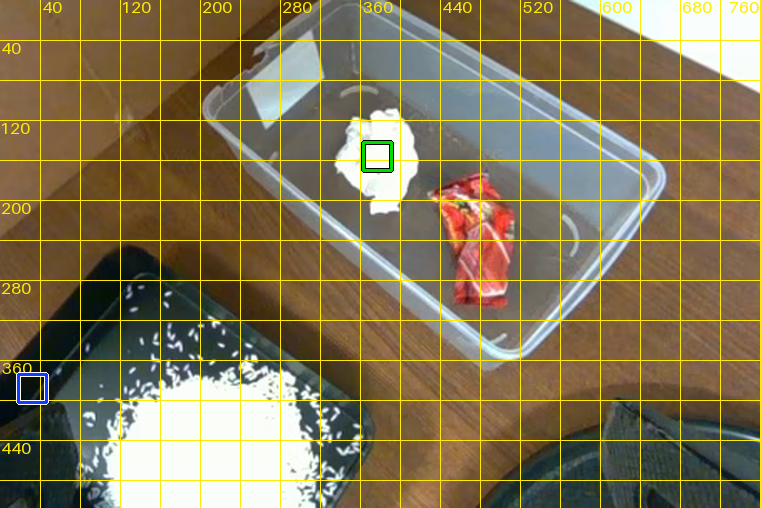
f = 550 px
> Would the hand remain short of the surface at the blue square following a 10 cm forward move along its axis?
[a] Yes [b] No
[a]
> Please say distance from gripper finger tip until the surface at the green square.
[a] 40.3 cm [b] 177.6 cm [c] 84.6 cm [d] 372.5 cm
[a]
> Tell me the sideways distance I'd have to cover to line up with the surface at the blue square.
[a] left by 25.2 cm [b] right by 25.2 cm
[a]
